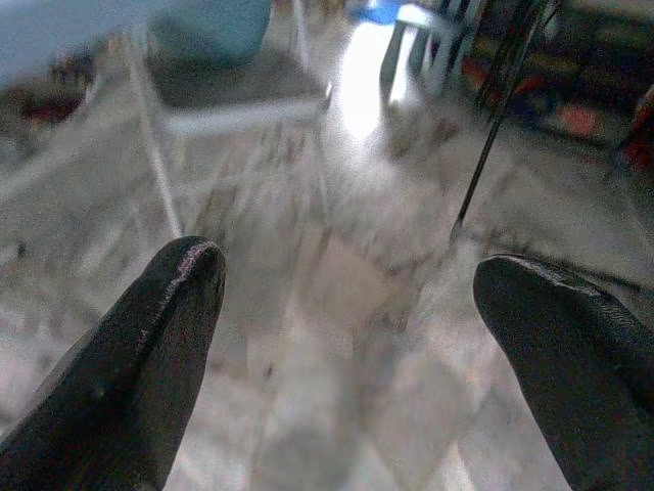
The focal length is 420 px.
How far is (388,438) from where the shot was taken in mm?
830

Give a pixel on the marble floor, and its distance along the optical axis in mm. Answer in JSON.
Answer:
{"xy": [337, 308], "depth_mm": 1029}

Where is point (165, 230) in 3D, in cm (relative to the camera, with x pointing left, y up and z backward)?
(45.3, 3.9, -114.1)

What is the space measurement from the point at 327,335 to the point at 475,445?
1.264ft

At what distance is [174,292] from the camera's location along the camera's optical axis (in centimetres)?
7.2

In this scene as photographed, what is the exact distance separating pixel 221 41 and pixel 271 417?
2.781 ft

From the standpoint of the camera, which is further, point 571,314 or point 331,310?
point 331,310

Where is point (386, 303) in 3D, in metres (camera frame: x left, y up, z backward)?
(-0.147, -0.150, -1.060)

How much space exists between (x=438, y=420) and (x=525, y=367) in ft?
2.86

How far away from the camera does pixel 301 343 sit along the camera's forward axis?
94.9 cm

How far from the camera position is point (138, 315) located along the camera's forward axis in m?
0.07

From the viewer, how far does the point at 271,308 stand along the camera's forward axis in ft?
3.29

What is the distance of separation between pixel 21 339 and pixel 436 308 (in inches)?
37.23

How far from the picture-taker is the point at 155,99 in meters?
0.84

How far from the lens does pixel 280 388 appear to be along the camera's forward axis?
0.87 meters

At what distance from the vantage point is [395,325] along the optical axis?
101.6 centimetres

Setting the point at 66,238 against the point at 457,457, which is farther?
the point at 66,238
